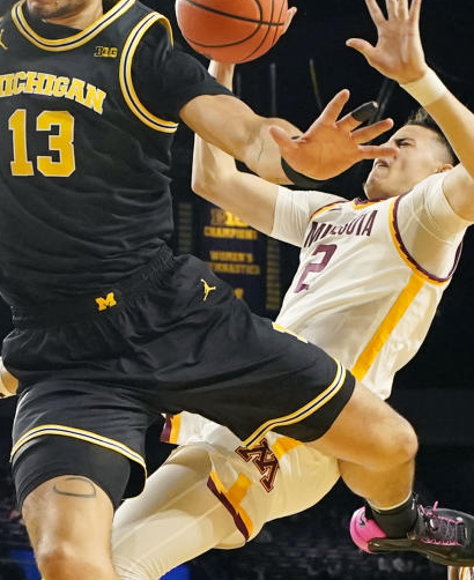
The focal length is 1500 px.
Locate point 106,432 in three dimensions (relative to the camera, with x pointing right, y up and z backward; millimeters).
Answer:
(-354, -388, -4093)

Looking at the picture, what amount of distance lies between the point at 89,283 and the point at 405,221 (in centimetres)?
164

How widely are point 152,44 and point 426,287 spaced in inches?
65.2

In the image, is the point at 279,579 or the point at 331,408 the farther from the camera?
the point at 279,579

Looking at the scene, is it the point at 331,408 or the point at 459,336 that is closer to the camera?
the point at 331,408

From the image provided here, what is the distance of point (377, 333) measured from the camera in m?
5.41

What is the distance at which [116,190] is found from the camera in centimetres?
426

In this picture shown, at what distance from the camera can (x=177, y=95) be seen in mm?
4188

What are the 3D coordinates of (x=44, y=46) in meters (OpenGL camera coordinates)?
(-0.55, 0.70, -4.31)

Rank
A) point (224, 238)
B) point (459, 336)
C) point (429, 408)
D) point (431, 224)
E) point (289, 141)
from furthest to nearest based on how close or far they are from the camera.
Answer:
point (429, 408)
point (459, 336)
point (224, 238)
point (431, 224)
point (289, 141)

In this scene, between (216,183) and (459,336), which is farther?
(459,336)

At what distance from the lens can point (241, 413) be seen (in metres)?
4.24

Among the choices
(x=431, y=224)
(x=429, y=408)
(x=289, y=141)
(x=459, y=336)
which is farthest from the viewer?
(x=429, y=408)

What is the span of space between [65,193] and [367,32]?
45.0ft

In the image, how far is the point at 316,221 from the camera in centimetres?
599

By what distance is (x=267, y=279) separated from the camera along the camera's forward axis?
20.0 metres

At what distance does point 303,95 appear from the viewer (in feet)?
69.4

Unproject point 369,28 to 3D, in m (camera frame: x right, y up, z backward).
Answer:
(1.55, 3.06, -17.46)

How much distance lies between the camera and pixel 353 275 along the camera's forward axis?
5.48 meters

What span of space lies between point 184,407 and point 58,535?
1.84 feet

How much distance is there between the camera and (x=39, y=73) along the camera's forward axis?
423 cm

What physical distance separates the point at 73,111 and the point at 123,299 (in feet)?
1.79

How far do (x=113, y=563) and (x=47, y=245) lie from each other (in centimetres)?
98
